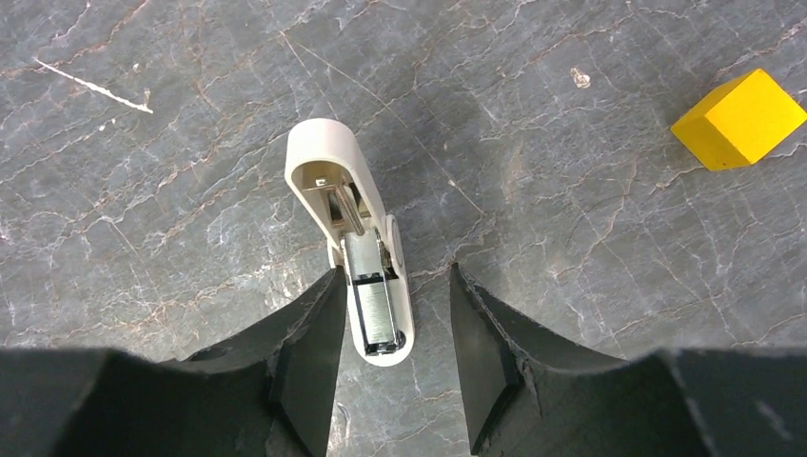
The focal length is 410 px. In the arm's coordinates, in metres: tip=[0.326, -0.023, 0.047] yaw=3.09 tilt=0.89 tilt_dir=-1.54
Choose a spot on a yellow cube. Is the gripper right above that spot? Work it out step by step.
Yellow cube: at (746, 116)
Where the gripper would land: (403, 269)
Error right in the picture ≈ 0.126 m
Error up in the picture ≈ 0.058 m
Picture right, in the arm's axes = (cos(yaw), sin(yaw)) = (cos(3.09), sin(3.09)) = (-0.999, 0.052)
Picture up, in the arm's axes = (-sin(yaw), cos(yaw)) = (-0.052, -0.999)
Move = error right * picture right + error up * picture up = 0.126 * (-0.999, 0.052) + 0.058 * (-0.052, -0.999) = (-0.129, -0.051) m
New position = tip + move = (0.326, -0.023) + (-0.129, -0.051) = (0.197, -0.074) m
Length of the move = sqrt((-0.129)^2 + (-0.051)^2) = 0.139 m
Lined up (within 0.02 m)? 0.139 >= 0.02, so no
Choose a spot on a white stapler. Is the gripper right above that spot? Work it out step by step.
White stapler: at (328, 178)
Where the gripper would land: (403, 269)
Error right in the picture ≈ -0.018 m
Error up in the picture ≈ 0.033 m
Picture right, in the arm's axes = (cos(yaw), sin(yaw)) = (cos(3.09), sin(3.09)) = (-0.999, 0.052)
Picture up, in the arm's axes = (-sin(yaw), cos(yaw)) = (-0.052, -0.999)
Move = error right * picture right + error up * picture up = -0.018 * (-0.999, 0.052) + 0.033 * (-0.052, -0.999) = (0.016, -0.034) m
New position = tip + move = (0.326, -0.023) + (0.016, -0.034) = (0.342, -0.057) m
Length of the move = sqrt(0.016^2 + (-0.034)^2) = 0.038 m
Lined up (within 0.02 m)? 0.038 >= 0.02, so no
